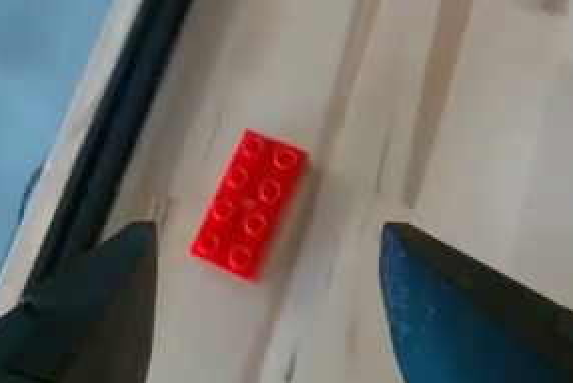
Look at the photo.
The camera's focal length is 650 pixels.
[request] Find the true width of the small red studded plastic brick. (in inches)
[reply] 1.2 in
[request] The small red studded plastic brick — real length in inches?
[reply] 2.4 in
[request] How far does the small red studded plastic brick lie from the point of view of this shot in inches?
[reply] 11.7 in
